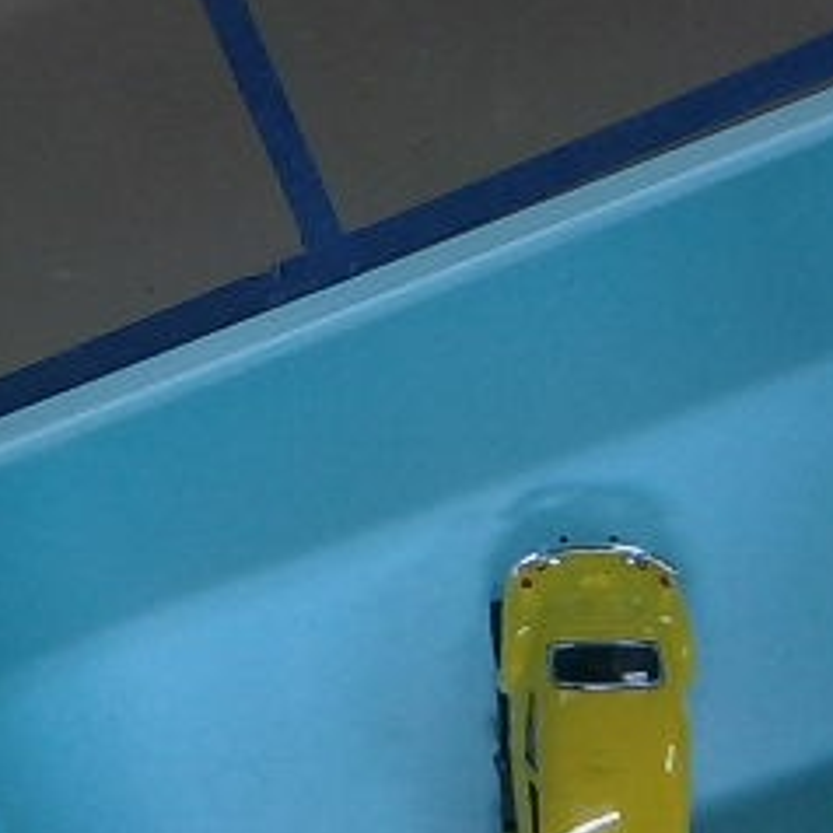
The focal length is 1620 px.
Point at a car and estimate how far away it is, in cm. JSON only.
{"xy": [586, 621], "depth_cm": 37.8}
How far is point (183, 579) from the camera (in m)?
0.412
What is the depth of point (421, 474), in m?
0.402
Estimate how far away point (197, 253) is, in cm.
40.8
